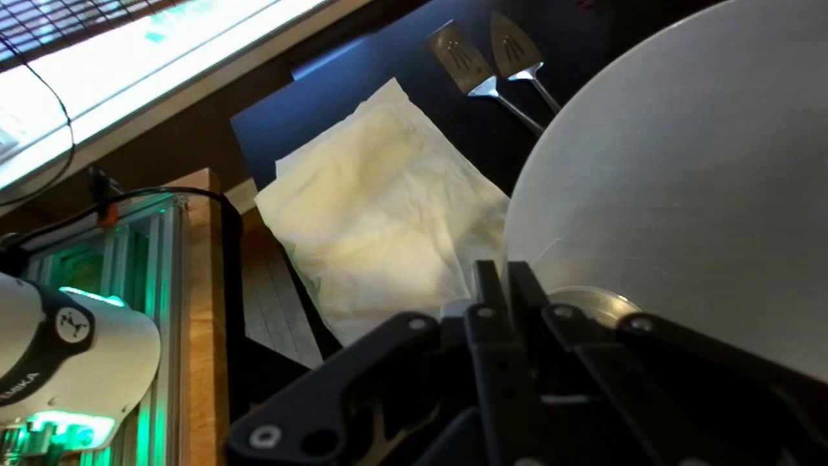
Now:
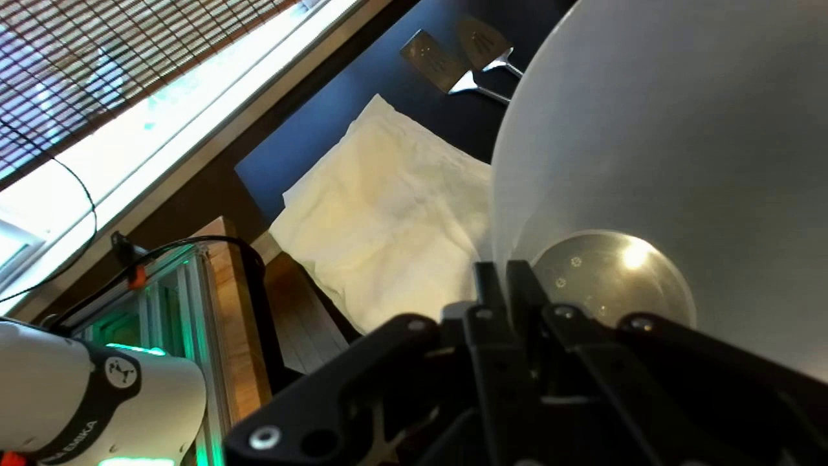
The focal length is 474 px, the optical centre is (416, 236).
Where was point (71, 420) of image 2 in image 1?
[11, 369]
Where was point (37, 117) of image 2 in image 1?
[29, 11]
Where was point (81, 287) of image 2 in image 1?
[49, 198]
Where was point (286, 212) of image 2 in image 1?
[276, 184]
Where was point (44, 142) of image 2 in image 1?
[31, 40]
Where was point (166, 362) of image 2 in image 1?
[123, 316]
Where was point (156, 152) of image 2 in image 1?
[151, 74]
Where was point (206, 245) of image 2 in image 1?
[186, 196]
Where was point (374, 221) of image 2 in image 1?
[364, 215]
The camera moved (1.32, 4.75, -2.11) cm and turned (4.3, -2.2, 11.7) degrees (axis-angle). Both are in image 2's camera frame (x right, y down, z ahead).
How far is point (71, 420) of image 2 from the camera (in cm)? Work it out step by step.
Same point in image 1: (11, 369)
Lens distortion: small
Corrected for the turn = (11, 369) rotated by (-4.3, 2.2, -11.7) degrees = (68, 482)
Shift in y = 482 - 420 = 62 px
Pixels from centre = 482 - 236 = 246 px
Depth = (focal length * move down - pixels from centre * move ahead) / shift = (474 * 4.75 - 246 * (-2.11)) / 62 = (2251.5 - (-519.06)) / 62 = 2770.56 / 62 = 44.7 cm
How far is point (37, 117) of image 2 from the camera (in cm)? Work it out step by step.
Same point in image 1: (29, 11)
Lens distortion: small
Corrected for the turn = (29, 11) rotated by (-4.3, 2.2, -11.7) degrees = (36, 135)
Shift in y = 135 - 117 = 18 px
Pixels from centre = 135 - 236 = -101 px
Depth = (focal length * move down - pixels from centre * move ahead) / shift = (474 * 4.75 - (-101) * (-2.11)) / 18 = (2251.5 - 213.11) / 18 = 2038.39 / 18 = 113.2 cm
